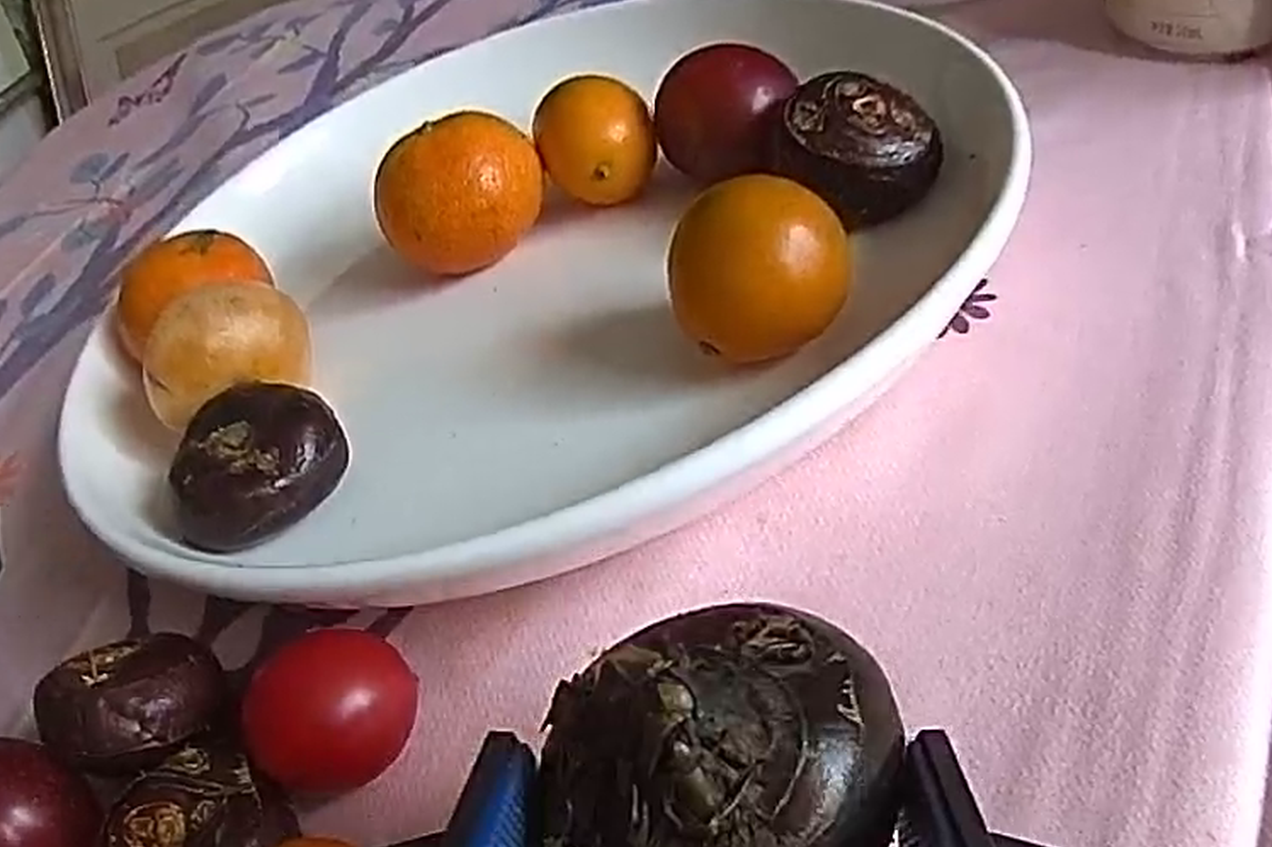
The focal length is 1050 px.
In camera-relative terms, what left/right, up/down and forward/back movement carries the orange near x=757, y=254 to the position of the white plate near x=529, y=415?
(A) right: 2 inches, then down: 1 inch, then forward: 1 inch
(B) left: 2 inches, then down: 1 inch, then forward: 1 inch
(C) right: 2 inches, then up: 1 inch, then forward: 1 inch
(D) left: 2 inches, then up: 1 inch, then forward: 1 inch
B
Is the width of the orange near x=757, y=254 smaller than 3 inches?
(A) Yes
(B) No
A
